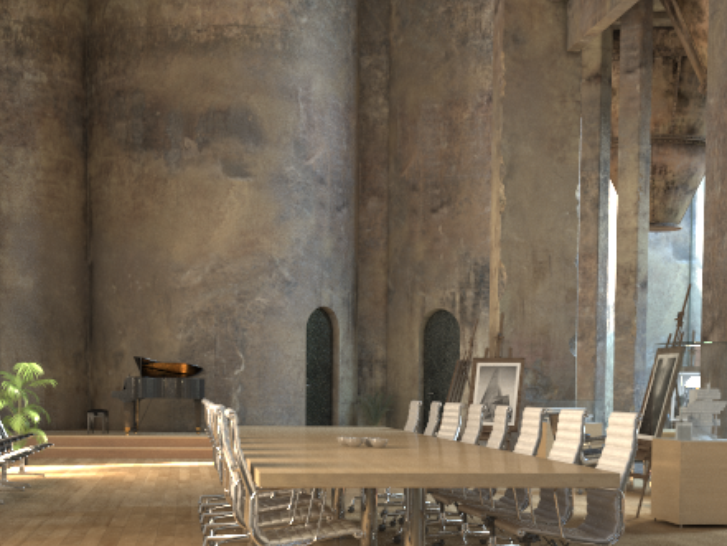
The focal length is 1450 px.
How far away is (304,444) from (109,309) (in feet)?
58.1

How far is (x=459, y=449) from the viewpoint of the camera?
8.75 m

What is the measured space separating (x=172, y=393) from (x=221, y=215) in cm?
352

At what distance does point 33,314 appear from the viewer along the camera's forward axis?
25.9m

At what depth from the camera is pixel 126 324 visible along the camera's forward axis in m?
26.2

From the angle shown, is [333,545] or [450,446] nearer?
[450,446]

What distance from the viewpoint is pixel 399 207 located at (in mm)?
27793

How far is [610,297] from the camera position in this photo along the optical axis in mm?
27045

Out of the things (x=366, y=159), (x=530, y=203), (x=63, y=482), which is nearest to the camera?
(x=63, y=482)

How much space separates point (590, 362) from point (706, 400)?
25.3ft

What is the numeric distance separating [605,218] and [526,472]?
1517 centimetres

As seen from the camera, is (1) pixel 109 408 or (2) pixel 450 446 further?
(1) pixel 109 408

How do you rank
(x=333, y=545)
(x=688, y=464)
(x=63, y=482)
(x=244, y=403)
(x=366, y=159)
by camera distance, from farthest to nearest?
1. (x=366, y=159)
2. (x=244, y=403)
3. (x=63, y=482)
4. (x=688, y=464)
5. (x=333, y=545)

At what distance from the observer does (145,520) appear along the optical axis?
477 inches

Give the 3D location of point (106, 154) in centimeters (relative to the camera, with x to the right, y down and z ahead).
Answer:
(-460, -206, 2680)

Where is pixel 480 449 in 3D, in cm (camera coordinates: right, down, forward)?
(71, 107, 878)

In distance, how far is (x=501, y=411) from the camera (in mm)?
9653

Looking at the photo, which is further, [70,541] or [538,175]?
[538,175]

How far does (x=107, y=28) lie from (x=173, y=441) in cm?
799

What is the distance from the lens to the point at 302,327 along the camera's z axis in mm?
26239

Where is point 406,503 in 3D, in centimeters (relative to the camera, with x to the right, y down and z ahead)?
(21, 114, 710)

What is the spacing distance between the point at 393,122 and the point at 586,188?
7666 mm

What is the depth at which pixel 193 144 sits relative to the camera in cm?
2596
